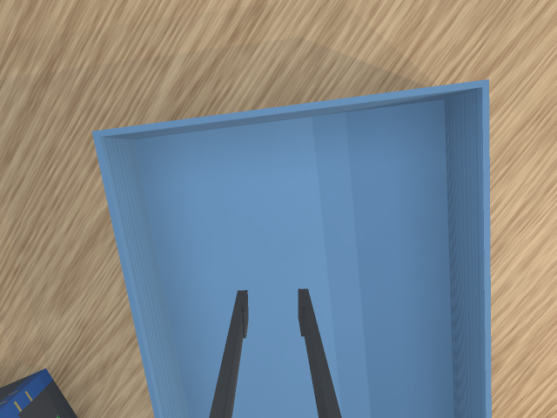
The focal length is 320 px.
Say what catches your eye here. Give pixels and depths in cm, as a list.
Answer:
- tray (322,230): 23.1 cm

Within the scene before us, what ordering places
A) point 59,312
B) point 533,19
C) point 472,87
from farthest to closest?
point 59,312 → point 533,19 → point 472,87

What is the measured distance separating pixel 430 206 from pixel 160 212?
192 mm

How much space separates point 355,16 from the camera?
0.683 ft

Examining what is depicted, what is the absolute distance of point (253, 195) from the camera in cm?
22.7

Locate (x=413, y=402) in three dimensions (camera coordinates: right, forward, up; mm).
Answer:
(108, 254, -154)

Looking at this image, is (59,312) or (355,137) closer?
(355,137)

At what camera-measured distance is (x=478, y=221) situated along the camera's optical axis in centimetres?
19.0

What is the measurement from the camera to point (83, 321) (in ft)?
0.822

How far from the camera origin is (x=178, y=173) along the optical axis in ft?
0.740

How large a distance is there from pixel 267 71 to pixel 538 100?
183 mm

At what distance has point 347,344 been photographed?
0.808ft

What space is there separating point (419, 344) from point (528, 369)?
0.090 metres

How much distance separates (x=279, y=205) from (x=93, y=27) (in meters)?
0.171

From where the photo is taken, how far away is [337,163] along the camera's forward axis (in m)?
0.222

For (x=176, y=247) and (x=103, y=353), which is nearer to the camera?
(x=176, y=247)

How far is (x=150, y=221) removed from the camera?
0.232 meters

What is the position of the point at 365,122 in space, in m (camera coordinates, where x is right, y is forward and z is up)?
(0.059, 0.217, 0.059)
